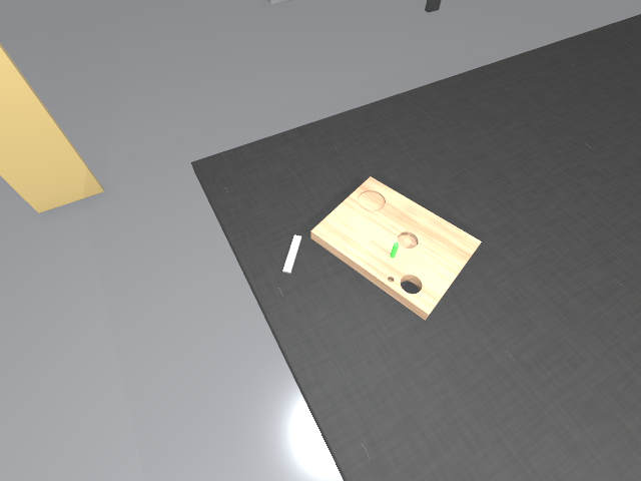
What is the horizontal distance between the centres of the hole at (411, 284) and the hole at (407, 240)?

78 millimetres

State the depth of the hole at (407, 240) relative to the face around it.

9 millimetres

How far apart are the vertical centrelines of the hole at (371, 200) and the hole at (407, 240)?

96 millimetres

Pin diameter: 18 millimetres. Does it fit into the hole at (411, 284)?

yep

